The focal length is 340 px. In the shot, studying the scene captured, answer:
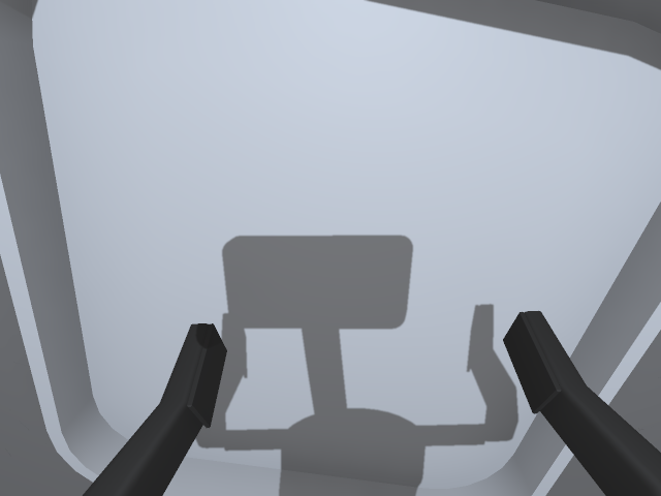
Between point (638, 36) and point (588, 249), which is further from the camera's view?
point (588, 249)

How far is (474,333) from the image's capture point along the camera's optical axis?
6.53 inches

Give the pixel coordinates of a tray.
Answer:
(354, 215)

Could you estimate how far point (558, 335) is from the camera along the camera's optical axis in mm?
164

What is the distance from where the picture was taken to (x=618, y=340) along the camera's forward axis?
0.14m

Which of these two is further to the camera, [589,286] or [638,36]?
[589,286]

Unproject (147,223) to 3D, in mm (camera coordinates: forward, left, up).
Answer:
(151, 79, 10)

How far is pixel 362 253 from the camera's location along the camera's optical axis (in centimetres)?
15.1

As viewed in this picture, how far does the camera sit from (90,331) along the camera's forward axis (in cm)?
17.7

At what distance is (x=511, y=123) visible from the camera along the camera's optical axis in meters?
0.13

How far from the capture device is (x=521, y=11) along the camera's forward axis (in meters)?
0.11

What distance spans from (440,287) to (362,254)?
1.58 inches

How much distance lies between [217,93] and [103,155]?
0.176ft

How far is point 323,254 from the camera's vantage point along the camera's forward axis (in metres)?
0.15

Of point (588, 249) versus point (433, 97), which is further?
point (588, 249)

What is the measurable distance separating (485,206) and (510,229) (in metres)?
0.02

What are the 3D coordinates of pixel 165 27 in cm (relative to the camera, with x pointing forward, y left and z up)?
(12.0, 5.6, 7.6)

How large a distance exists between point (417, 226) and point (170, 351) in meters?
0.14
